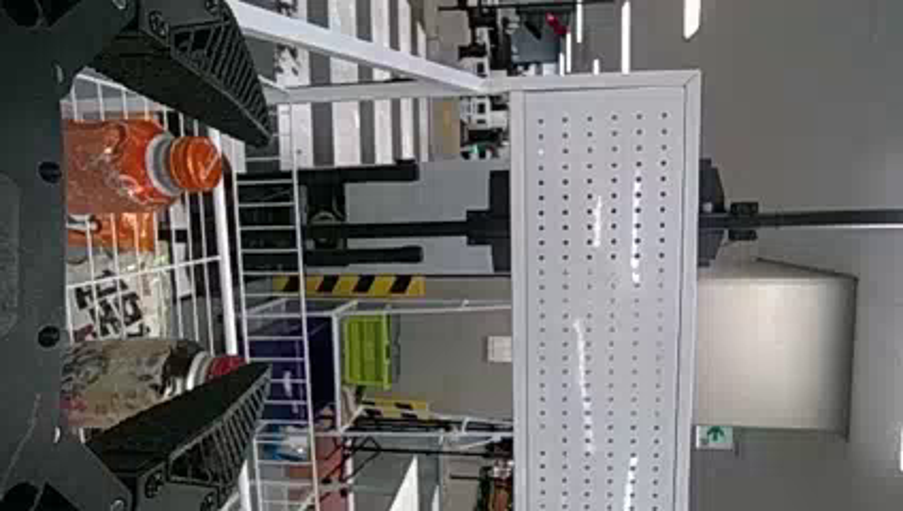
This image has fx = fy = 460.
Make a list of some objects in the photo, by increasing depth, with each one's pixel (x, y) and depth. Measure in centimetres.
orange bottle: [111, 165], 28.7 cm
bottle with red cap: [105, 384], 31.4 cm
white perforated metal panel: [605, 179], 47.3 cm
green plastic crate: [367, 341], 196.4 cm
green exit sign: [708, 437], 296.8 cm

